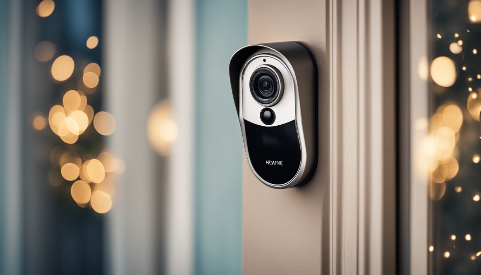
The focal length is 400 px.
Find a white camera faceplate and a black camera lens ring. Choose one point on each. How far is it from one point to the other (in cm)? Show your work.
White camera faceplate: pixel (280, 106), depth ≈ 36.0 cm
Black camera lens ring: pixel (266, 85), depth ≈ 36.5 cm
Difference in the image plane ≈ 2.3 cm
Depth difference = 36.5 − 36.0 = 0.5 cm
Straight-line distance = √(difference in the image plane² + depth difference²) = √(2.3² + 0.5²) = 2.4 cm
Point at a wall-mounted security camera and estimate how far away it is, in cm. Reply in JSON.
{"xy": [276, 111], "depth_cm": 36.2}
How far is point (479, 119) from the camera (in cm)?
31.1
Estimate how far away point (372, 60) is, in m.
0.34
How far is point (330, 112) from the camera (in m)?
0.36
